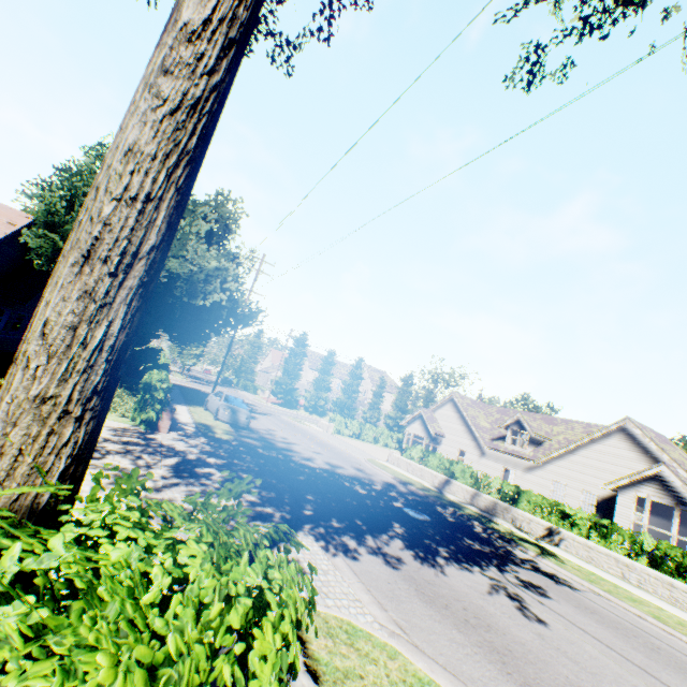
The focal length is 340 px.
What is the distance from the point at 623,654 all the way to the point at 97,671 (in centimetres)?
1014

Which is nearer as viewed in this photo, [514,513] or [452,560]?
[452,560]

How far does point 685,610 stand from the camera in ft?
36.4

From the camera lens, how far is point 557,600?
8.73m

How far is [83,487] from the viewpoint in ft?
22.2

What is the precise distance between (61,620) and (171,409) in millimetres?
13415

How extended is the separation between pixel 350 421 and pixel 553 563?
26327 millimetres

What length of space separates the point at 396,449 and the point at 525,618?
34807 millimetres

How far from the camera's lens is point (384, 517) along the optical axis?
1117 cm

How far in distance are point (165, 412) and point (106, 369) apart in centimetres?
1257

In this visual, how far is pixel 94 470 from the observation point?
305 inches

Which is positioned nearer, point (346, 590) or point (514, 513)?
point (346, 590)

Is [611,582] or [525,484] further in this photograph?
[525,484]

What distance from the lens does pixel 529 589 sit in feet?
29.0

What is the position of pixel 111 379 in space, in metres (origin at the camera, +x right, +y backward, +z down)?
(-1.50, -2.21, 0.23)

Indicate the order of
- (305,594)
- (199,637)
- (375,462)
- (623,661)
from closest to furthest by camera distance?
(199,637) → (305,594) → (623,661) → (375,462)

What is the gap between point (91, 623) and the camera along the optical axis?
110 cm

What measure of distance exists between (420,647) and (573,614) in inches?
223

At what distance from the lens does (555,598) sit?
883 cm

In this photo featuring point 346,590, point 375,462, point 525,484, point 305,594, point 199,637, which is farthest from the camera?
point 525,484

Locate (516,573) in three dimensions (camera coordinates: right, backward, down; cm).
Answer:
(495, -980, 657)

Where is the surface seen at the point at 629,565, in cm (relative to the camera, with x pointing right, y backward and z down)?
(1048, -1258, 812)

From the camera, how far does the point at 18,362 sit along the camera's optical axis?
6.48 ft
